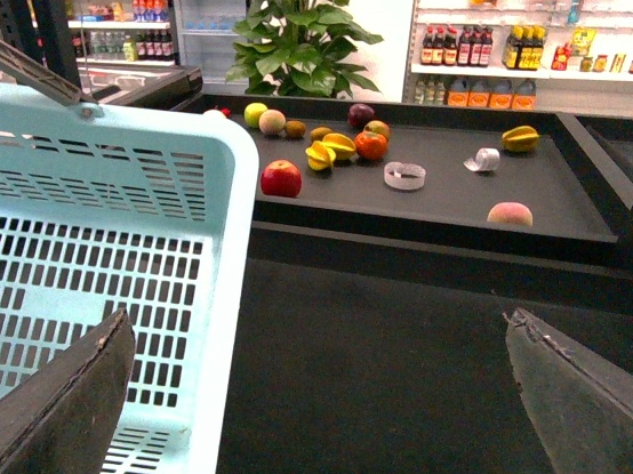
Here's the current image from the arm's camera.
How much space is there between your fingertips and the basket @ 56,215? 44.4 cm
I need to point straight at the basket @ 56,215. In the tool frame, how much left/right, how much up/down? 23.8 cm left; 16.6 cm down
